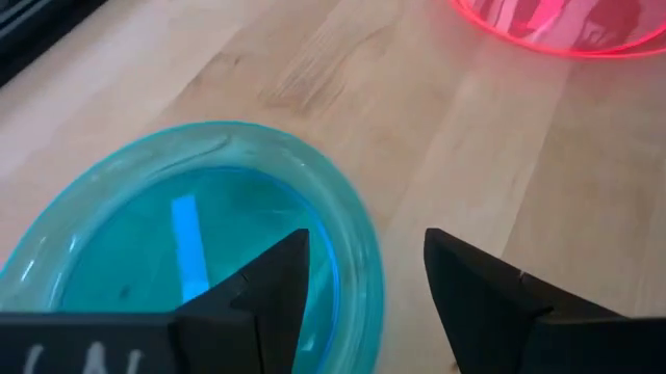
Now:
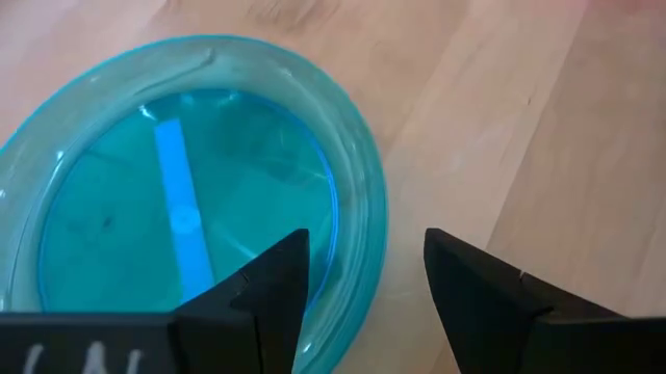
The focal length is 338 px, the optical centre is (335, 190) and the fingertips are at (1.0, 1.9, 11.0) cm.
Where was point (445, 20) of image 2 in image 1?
[435, 106]
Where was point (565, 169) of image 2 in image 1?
[549, 246]
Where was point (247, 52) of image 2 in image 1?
[256, 137]
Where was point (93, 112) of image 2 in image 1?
[111, 193]
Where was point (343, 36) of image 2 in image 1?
[344, 121]
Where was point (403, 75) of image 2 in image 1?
[397, 156]
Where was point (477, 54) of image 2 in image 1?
[465, 137]
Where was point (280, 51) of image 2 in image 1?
[286, 136]
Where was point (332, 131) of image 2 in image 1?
[334, 210]
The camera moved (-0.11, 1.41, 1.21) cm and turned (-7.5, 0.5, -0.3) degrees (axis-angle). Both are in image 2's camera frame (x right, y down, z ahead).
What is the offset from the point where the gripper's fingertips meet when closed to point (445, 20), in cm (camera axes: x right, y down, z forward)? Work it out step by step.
Match in image 1: (435, 106)
Lens distortion: small
Without the rotation = (435, 106) rotated by (7.5, -0.5, 0.3) degrees = (437, 58)
Disparity in y = 58 - 20 = 38 px
Pixels from centre = 58 - 190 = -132 px
Depth = (focal length * move down - pixels from centre * move ahead) / disparity = (338 * 1.41 - (-132) * 1.21) / 38 = (476.58 - (-159.72)) / 38 = 636.3 / 38 = 16.7 cm
Right of the camera ~ 5.5 cm
Down from the camera ~ -8.5 cm
Offset = (right, down, depth) - fingertips = (5.5, -8.5, 16.7) - (1.0, 1.9, 11.0) = (4.5, -10.4, 5.7) cm
Would closing now pinch that exact spot? no
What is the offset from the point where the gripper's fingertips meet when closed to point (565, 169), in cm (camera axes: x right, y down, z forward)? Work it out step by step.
Match in image 1: (549, 246)
Lens distortion: small
Without the rotation = (549, 246) rotated by (7.5, -0.5, 0.3) degrees = (542, 202)
Disparity in y = 202 - 169 = 33 px
Pixels from centre = 202 - 190 = 12 px
Depth = (focal length * move down - pixels from centre * move ahead) / disparity = (338 * 1.41 - 12 * 1.21) / 33 = (476.58 - 14.52) / 33 = 462.06 / 33 = 14.0 cm
Right of the camera = (x - centre x) * depth / focal length = (565 - 335) * 14.0 / 338 = 9.5 cm
Down from the camera = (y - centre y) * depth / focal length = (169 - 190) * 14.0 / 338 = -0.9 cm
Offset = (right, down, depth) - fingertips = (9.5, -0.9, 14.0) - (1.0, 1.9, 11.0) = (8.5, -2.8, 3.0) cm
Would closing now pinch that exact spot? no
